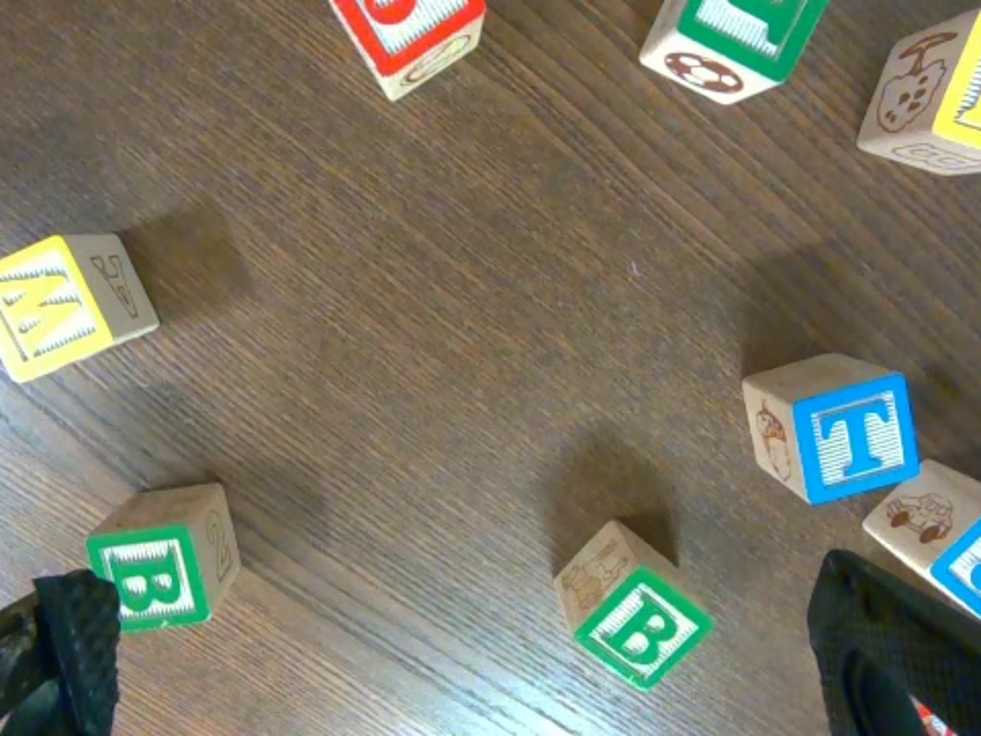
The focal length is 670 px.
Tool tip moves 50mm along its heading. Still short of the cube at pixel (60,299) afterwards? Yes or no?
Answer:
yes
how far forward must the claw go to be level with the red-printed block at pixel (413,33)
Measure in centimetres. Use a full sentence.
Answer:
The approach-axis offset between the TCP and the red-printed block at pixel (413,33) is 10.3cm.
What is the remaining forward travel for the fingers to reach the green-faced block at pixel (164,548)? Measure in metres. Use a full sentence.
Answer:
Along the gripper's pointing direction, the green-faced block at pixel (164,548) lies ahead of the fingertips by 0.070m.
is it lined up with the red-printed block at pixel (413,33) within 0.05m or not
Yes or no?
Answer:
no
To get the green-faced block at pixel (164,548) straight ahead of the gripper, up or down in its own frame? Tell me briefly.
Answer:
Move the gripper down.
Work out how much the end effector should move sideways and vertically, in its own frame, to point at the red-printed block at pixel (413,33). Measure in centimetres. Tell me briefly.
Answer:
Move the gripper 0.6cm to the left and 7.5cm up.
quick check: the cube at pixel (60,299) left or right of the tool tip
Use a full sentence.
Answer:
To line up with the cube at pixel (60,299), the gripper must shift left.
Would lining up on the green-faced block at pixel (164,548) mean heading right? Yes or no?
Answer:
no
